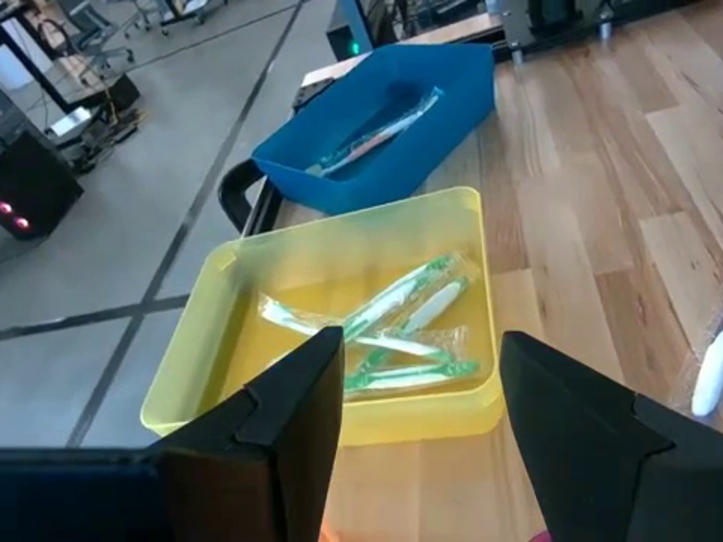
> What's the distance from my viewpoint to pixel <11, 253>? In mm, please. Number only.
3087
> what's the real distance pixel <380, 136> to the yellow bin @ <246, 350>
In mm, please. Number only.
308
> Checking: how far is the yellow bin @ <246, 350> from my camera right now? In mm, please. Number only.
447
